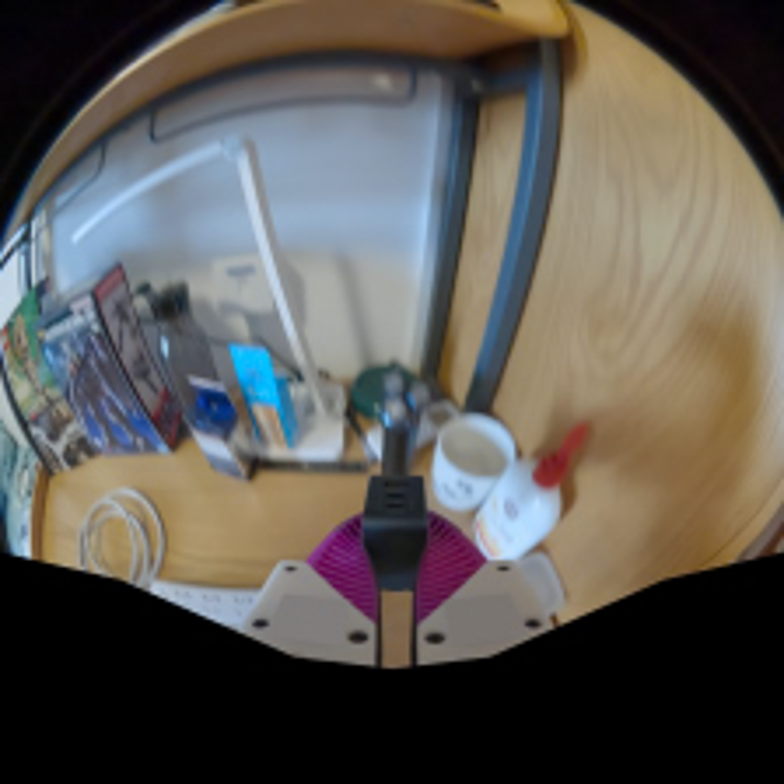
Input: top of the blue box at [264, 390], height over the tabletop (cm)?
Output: 18.0
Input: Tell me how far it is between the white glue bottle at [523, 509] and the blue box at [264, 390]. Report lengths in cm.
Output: 30.1
